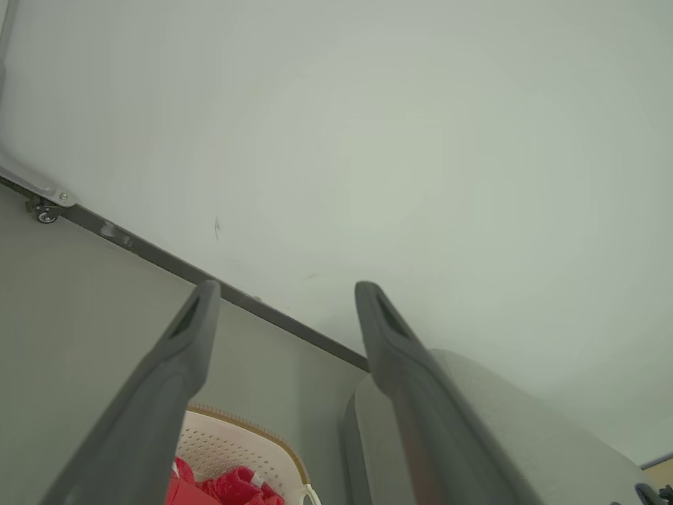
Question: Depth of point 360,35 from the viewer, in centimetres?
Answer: 61.7

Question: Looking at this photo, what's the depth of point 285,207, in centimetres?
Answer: 76.3

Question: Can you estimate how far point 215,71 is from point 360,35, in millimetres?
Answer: 269

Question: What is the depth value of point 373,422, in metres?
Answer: 0.689

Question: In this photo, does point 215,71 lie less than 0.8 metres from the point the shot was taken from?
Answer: yep

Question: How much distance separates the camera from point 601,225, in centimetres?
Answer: 87.3

